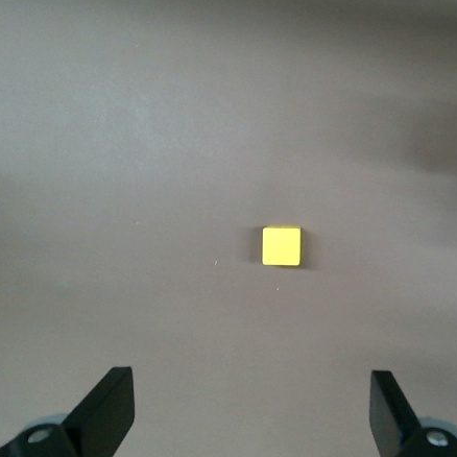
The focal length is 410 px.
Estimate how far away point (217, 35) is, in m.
0.565
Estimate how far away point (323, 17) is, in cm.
55.5
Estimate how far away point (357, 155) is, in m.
0.568
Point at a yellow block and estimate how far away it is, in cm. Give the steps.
Pixel: (281, 247)
Edge pixels: (281, 226), (281, 265)
Size in the image = 265 - 226 = 39 px
True size ~ 5.1 cm
Distance = focal length * true size / size in the image = 410 * 5.1 / 39 = 53.6 cm
